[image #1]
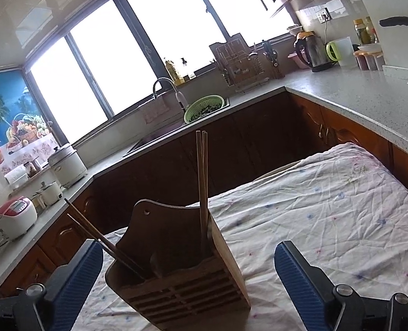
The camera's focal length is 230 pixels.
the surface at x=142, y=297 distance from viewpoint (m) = 0.25
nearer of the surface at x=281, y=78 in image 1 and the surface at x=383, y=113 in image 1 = surface at x=383, y=113 in image 1
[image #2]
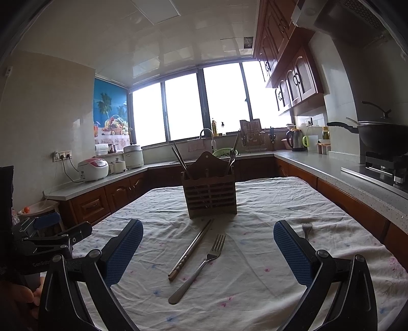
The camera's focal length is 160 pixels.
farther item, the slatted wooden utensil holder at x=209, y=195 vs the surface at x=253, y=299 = slatted wooden utensil holder at x=209, y=195
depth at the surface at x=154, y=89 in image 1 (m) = 1.77
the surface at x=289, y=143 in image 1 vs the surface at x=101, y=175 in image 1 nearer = surface at x=289, y=143 in image 1
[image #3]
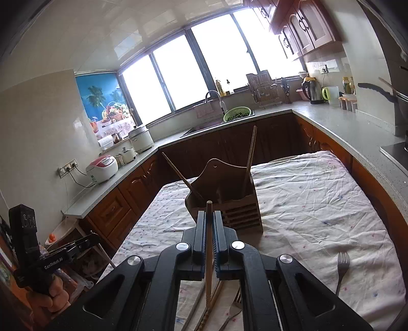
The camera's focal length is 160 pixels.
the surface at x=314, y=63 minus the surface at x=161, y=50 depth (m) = -0.61
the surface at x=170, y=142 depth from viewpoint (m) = 1.64
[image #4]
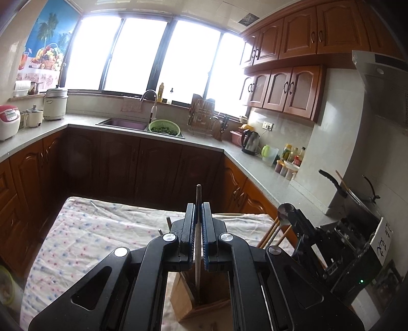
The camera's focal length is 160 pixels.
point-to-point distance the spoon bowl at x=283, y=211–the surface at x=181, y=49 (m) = 2.08
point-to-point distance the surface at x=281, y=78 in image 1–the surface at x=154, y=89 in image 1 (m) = 0.97
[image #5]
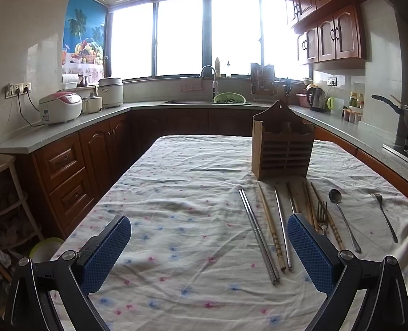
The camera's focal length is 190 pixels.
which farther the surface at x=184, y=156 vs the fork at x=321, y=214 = surface at x=184, y=156
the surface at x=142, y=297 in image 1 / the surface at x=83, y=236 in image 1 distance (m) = 1.24
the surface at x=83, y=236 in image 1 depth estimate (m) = 1.26
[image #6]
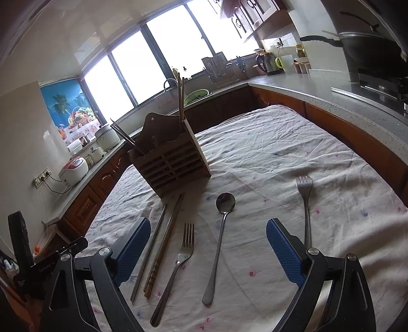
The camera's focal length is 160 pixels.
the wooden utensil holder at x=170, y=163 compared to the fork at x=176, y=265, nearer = fork
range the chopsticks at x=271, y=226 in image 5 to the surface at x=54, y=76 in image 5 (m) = 1.83
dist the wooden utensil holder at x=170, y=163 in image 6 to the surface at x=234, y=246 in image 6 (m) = 0.22
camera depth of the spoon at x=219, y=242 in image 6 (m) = 0.21
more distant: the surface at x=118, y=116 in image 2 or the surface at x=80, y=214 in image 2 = surface at x=118, y=116 in image 2
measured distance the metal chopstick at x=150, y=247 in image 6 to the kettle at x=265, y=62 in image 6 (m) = 1.59
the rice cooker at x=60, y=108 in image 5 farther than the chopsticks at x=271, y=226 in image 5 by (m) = 0.65
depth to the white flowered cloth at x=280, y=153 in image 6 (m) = 0.31
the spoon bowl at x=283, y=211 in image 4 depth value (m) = 0.21
